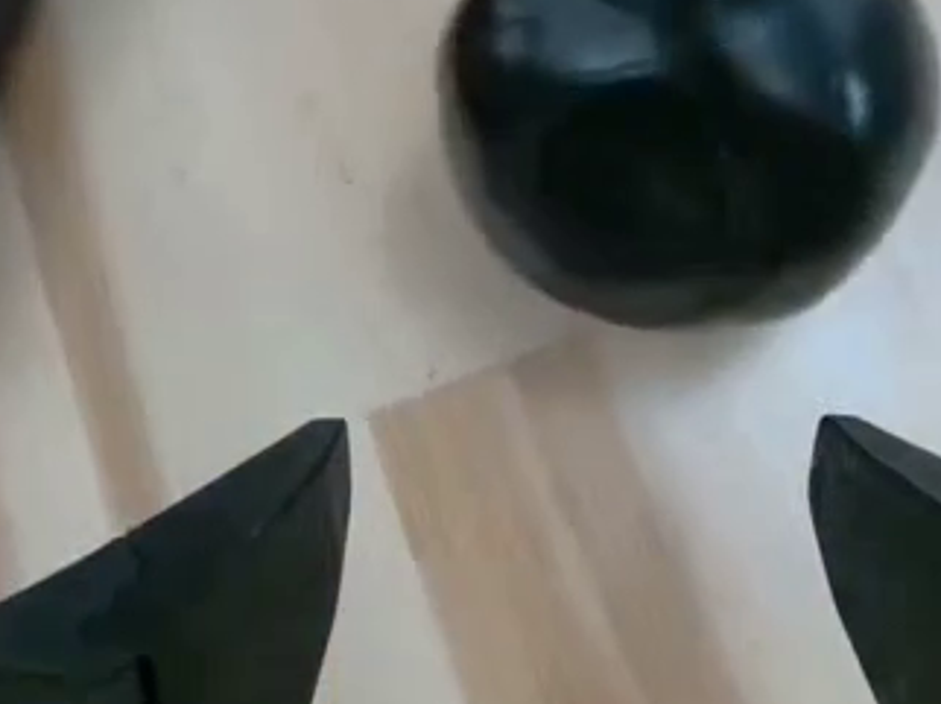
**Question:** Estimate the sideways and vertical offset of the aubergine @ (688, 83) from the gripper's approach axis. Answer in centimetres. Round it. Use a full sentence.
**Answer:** Aligning the claw with the aubergine @ (688, 83) in the end effector's frame takes 1 cm right and 4 cm up.

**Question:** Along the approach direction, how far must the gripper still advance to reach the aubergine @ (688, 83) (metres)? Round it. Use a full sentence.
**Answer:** For the fingertips to be even with the aubergine @ (688, 83), the arm must advance 0.01 m.

